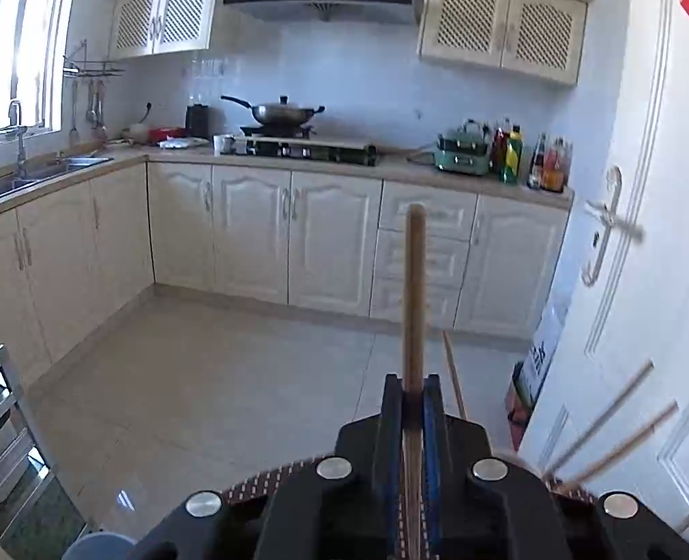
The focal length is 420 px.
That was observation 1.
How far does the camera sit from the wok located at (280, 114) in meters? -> approximately 1.89 m
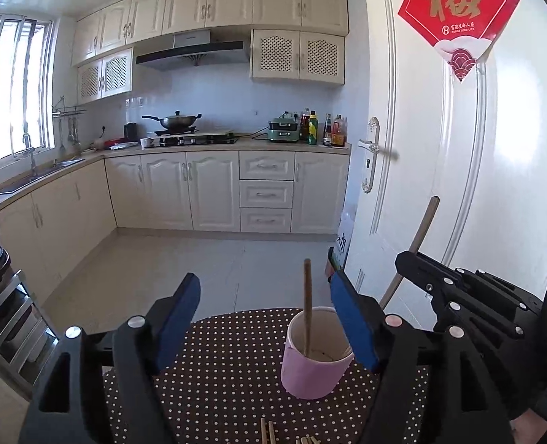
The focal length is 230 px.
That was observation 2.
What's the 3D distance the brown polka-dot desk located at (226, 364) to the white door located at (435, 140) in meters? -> approximately 0.58 m
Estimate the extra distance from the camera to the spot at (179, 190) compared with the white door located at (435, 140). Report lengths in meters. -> approximately 1.29 m
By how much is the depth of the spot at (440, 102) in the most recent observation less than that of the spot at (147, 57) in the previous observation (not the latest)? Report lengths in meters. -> 1.78 m
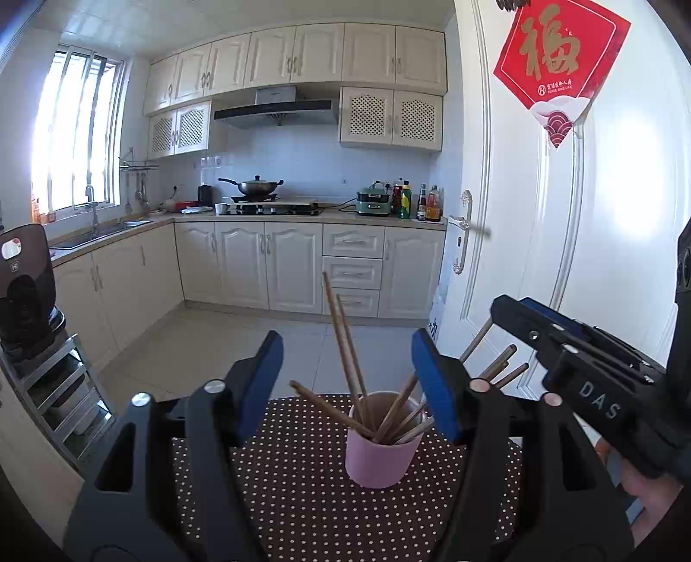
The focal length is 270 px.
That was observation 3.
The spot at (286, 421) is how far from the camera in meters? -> approximately 0.33 m
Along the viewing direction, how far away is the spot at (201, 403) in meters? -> approximately 0.07 m
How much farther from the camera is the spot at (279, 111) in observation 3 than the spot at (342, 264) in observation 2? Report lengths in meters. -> 0.34 m
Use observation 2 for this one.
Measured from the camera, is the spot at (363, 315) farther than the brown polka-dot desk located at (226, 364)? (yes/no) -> no
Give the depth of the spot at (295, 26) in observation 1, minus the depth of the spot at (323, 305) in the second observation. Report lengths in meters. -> 0.68 m
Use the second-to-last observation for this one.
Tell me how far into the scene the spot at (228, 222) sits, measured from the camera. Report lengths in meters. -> approximately 1.81 m
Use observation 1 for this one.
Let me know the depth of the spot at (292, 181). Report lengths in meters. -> approximately 1.77 m
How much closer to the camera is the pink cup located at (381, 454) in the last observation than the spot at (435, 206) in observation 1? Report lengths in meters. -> 1.47 m
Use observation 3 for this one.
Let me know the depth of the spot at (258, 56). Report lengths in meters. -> approximately 1.43 m
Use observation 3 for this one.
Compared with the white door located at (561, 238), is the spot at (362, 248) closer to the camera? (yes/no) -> no
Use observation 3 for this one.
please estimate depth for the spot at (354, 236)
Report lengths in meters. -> approximately 1.68 m
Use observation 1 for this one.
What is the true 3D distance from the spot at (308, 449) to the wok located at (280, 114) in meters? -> approximately 1.46 m
